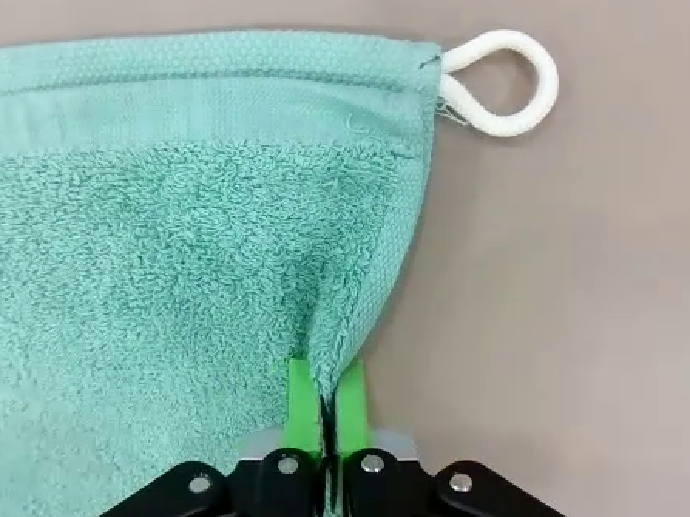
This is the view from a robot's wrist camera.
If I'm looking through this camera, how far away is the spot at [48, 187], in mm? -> 130
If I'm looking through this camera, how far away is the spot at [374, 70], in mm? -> 126
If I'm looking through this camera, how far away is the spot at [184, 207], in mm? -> 131
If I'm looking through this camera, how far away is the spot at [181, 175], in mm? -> 129
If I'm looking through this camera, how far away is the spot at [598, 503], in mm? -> 183
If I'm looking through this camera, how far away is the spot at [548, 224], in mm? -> 152
